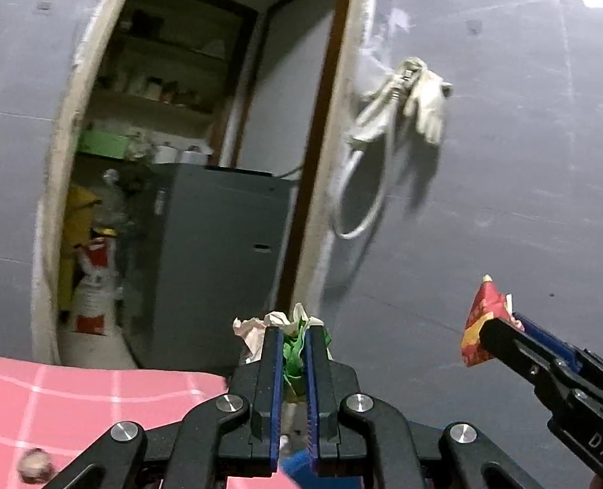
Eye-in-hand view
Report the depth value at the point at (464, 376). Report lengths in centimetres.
68.0 cm

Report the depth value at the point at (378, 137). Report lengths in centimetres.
87.8 cm

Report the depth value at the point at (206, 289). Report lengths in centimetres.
118.0 cm

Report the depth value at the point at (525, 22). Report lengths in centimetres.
58.5 cm

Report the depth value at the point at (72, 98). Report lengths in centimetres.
53.7 cm

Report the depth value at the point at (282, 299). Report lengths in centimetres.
104.9 cm

